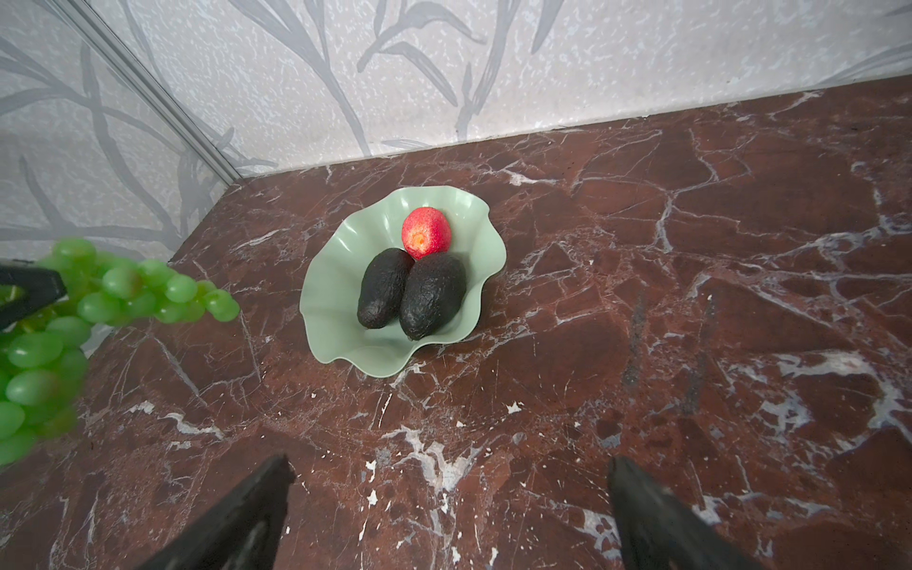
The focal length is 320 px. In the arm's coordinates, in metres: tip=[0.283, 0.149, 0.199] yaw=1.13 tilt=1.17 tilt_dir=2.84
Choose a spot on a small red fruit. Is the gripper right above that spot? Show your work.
Small red fruit: at (425, 228)
Going straight down, the gripper lands at: (525, 526)
Gap right in the picture ≈ -0.056 m
Gap up in the picture ≈ 0.245 m
Picture right, in the arm's axes = (cos(yaw), sin(yaw)) = (cos(1.13), sin(1.13)) = (0.427, 0.904)
Picture up, in the arm's axes = (-sin(yaw), cos(yaw)) = (-0.904, 0.427)
Move = gap right · picture right + gap up · picture up = -0.056 · (0.427, 0.904) + 0.245 · (-0.904, 0.427) = (-0.245, 0.054) m
Target = tip + move = (0.283, 0.149) + (-0.245, 0.054) = (0.038, 0.203) m
Distance to move = √((-0.245)² + 0.054²) = 0.251 m
Lined up (within 0.02 m)? 0.251 ≥ 0.02, so no
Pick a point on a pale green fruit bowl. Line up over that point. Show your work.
Pale green fruit bowl: at (378, 351)
Going straight down, the gripper lands at: (525, 526)
Gap right in the picture ≈ -0.119 m
Gap up in the picture ≈ 0.136 m
Picture right, in the arm's axes = (cos(yaw), sin(yaw)) = (cos(1.13), sin(1.13)) = (0.427, 0.904)
Picture up, in the arm's axes = (-sin(yaw), cos(yaw)) = (-0.904, 0.427)
Move = gap right · picture right + gap up · picture up = -0.119 · (0.427, 0.904) + 0.136 · (-0.904, 0.427) = (-0.174, -0.050) m
Target = tip + move = (0.283, 0.149) + (-0.174, -0.050) = (0.109, 0.099) m
Distance to move = √((-0.174)² + (-0.050)²) = 0.181 m
Lined up to begin with (within 0.02 m)? 0.181 ≥ 0.02, so no
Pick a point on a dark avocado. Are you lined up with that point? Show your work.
Dark avocado: at (387, 270)
Going straight down, the gripper lands at: (525, 526)
Gap right in the picture ≈ -0.103 m
Gap up in the picture ≈ 0.212 m
Picture right, in the arm's axes = (cos(yaw), sin(yaw)) = (cos(1.13), sin(1.13)) = (0.427, 0.904)
Picture up, in the arm's axes = (-sin(yaw), cos(yaw)) = (-0.904, 0.427)
Move = gap right · picture right + gap up · picture up = -0.103 · (0.427, 0.904) + 0.212 · (-0.904, 0.427) = (-0.236, -0.003) m
Target = tip + move = (0.283, 0.149) + (-0.236, -0.003) = (0.047, 0.146) m
Distance to move = √((-0.236)² + (-0.003)²) = 0.236 m
Lined up (within 0.02 m)? 0.236 ≥ 0.02, so no
